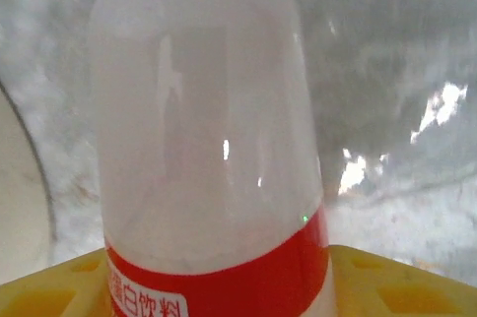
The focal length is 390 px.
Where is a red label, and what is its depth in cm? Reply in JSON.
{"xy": [223, 311], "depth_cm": 6.1}
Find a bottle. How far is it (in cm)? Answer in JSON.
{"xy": [214, 213], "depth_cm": 6.0}
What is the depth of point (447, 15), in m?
0.09
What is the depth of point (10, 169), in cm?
15.2
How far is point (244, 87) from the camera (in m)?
0.06
